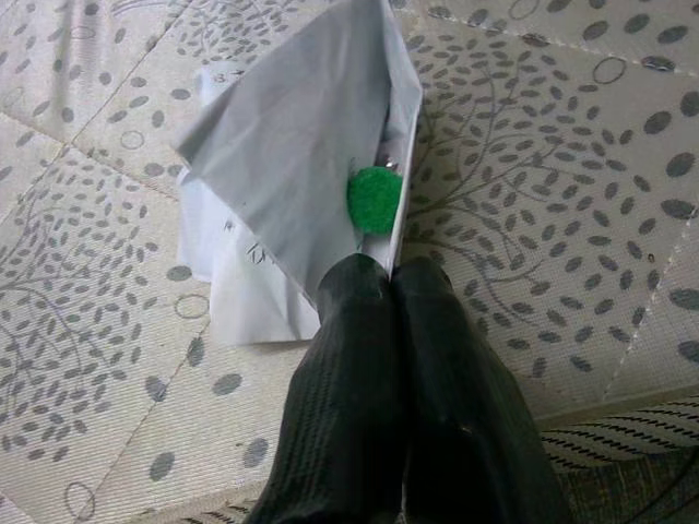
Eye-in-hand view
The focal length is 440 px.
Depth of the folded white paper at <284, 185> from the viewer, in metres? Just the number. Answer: 0.113
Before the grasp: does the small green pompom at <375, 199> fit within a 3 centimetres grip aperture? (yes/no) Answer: Yes
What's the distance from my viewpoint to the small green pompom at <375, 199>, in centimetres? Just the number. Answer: 12.7
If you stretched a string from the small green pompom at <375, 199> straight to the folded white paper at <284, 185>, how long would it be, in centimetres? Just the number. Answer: 2.8
